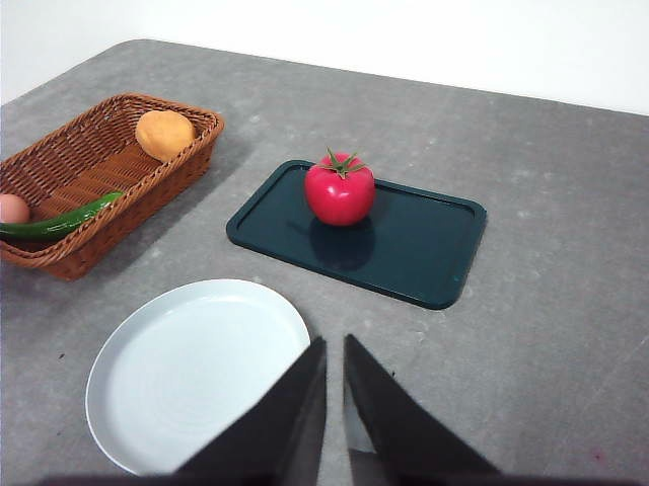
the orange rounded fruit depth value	56.0 cm
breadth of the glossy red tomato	7.8 cm
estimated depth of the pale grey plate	40.0 cm
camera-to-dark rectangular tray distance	49.1 cm
